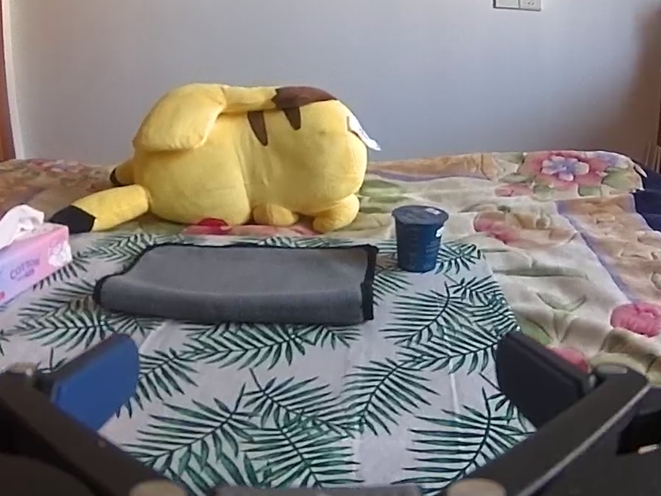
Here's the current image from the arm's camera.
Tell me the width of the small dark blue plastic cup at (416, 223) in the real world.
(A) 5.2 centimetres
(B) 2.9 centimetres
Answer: (A)
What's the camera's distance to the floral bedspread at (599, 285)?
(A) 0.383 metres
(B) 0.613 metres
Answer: (B)
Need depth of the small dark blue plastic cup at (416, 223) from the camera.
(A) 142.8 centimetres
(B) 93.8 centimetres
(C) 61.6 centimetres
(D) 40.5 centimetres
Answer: (C)
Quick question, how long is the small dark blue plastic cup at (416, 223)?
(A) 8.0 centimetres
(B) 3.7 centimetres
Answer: (A)
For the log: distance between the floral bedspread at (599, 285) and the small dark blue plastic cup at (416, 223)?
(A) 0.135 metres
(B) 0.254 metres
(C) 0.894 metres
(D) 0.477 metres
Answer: (B)
